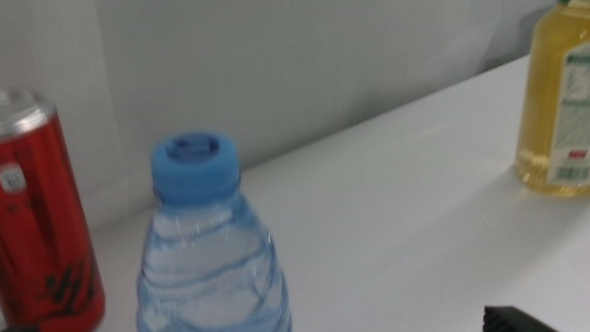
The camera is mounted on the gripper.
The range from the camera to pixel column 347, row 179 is 45.0 cm.
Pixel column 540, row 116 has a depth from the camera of 40.9 cm.
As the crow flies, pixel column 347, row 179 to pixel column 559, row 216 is 15.0 cm.
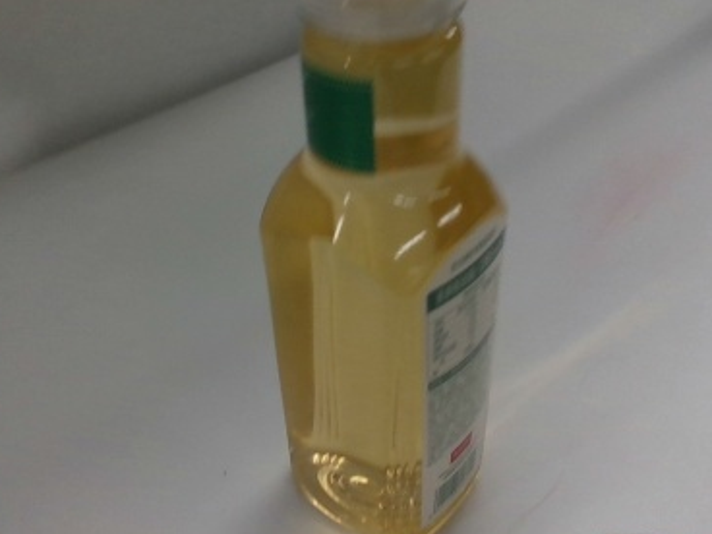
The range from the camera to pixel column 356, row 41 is 19.2 cm.
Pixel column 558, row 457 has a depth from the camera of 32.0 cm.
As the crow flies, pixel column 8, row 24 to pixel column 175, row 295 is 15.9 cm.
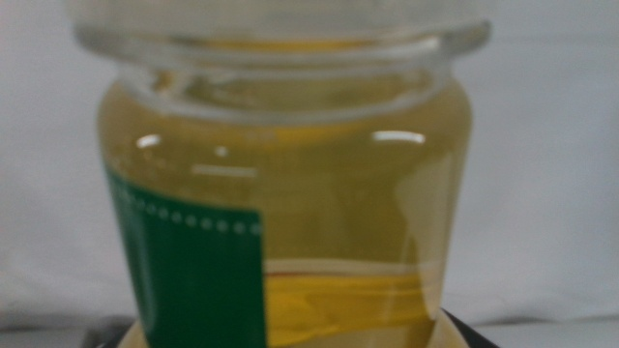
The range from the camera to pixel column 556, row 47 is 23.9 cm.
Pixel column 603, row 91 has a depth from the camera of 25.6 cm.
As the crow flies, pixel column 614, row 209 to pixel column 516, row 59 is 15.2 cm.
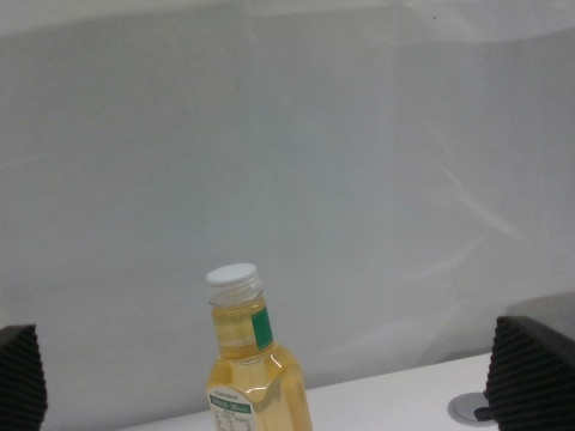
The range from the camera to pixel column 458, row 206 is 62.4 cm.
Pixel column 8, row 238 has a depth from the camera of 54.2 cm.
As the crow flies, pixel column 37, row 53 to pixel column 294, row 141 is 26.8 cm.
